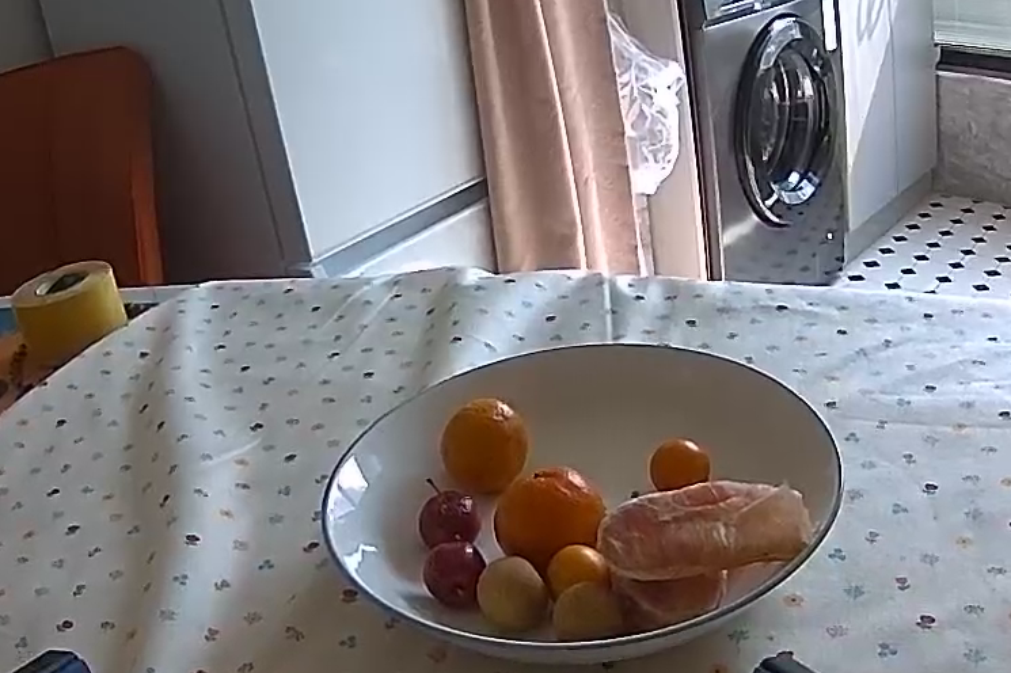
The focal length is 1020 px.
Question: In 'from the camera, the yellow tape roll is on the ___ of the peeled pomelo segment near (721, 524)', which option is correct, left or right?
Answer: left

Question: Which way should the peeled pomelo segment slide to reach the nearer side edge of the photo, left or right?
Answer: right

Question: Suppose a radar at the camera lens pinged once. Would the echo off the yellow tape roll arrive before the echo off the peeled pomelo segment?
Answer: no

